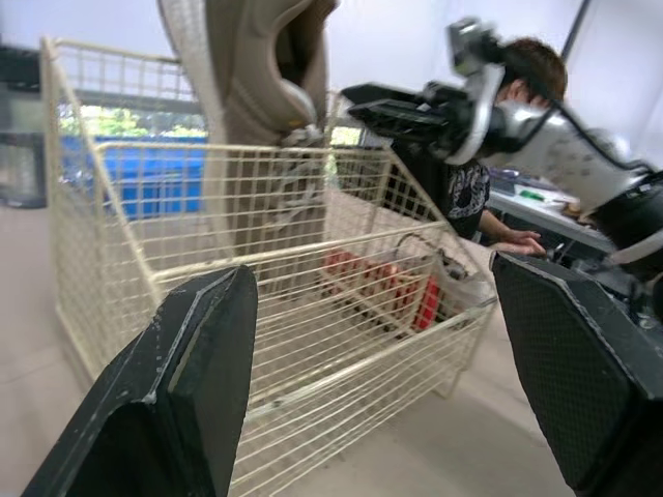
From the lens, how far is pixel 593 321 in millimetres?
65

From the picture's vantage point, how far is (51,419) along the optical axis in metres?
0.245

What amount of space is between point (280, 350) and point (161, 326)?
11.45 inches

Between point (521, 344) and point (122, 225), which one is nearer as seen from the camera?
point (521, 344)

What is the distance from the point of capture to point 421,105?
0.331m

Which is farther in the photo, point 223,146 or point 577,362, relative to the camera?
point 223,146

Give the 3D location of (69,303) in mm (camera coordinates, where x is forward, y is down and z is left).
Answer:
(299, 43, 196)

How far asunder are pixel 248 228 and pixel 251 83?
109 millimetres

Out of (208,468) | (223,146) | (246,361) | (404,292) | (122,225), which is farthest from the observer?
(404,292)

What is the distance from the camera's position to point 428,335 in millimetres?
282

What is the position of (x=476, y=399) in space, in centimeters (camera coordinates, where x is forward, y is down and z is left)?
(34.7, 13.0, -12.0)

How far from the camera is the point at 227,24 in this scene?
0.843 feet

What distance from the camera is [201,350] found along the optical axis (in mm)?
64

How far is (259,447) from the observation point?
25.6 cm

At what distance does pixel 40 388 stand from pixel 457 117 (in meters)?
0.351

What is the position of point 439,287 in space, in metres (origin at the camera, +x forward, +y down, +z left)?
(0.457, 0.046, -0.117)

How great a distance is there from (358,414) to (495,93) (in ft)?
0.882

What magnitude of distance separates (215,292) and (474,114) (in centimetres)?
29.7

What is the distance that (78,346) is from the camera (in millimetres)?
297

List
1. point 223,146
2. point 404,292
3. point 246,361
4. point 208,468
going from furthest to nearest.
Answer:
point 404,292 > point 223,146 > point 246,361 > point 208,468

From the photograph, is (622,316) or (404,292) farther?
(404,292)

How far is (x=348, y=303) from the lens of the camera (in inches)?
17.44

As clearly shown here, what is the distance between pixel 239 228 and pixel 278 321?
0.356 feet
